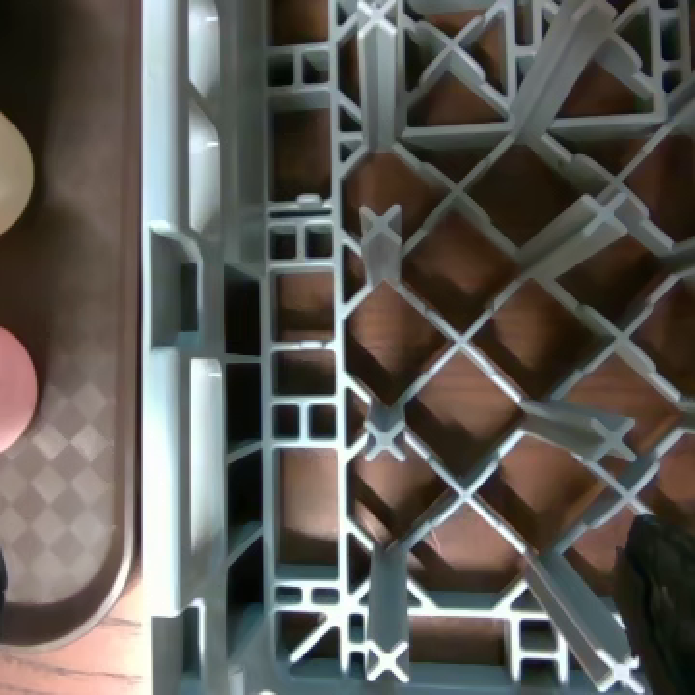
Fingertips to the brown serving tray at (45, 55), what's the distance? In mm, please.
258mm in a straight line.
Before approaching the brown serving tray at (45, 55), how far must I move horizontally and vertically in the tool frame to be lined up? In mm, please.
Move the gripper 110mm left and 73mm up.
